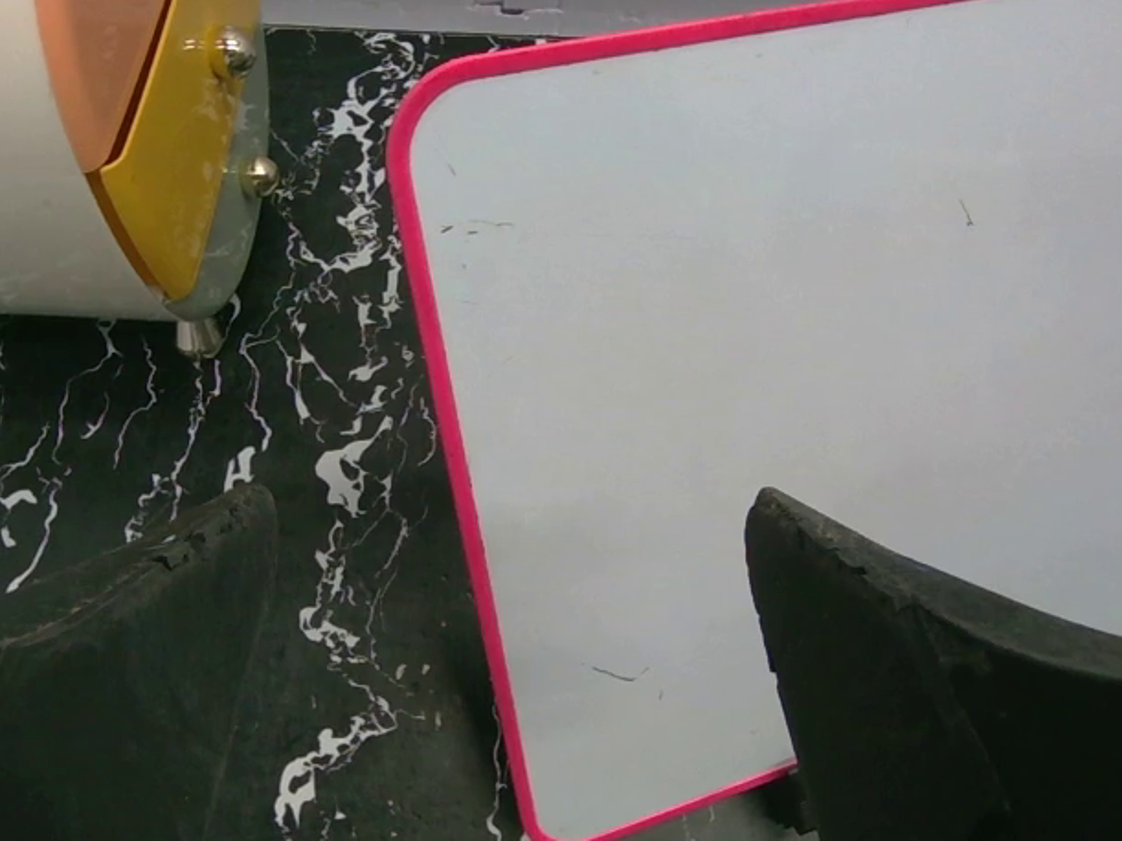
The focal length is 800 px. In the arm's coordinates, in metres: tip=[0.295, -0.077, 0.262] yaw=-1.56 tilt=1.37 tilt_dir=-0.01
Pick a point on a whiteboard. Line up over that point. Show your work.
Whiteboard: pixel (863, 254)
Going straight down, the gripper lands at: (481, 652)
Error right in the image ≈ 0.115 m
Error up in the image ≈ 0.106 m
Image right, in the arm's axes = (cos(yaw), sin(yaw)) = (cos(-1.56), sin(-1.56)) = (0.011, -1.000)
Image up, in the arm's axes = (-sin(yaw), cos(yaw)) = (1.000, 0.011)
Move = error right × image right + error up × image up = 0.115 × (0.011, -1.000) + 0.106 × (1.000, 0.011) = (0.107, -0.114) m
Target = tip + move = (0.295, -0.077) + (0.107, -0.114) = (0.402, -0.191) m
Length of the move = √(0.107² + (-0.114)²) = 0.156 m
Lined up before the move (within 0.02 m)? 0.156 ≥ 0.02, so no
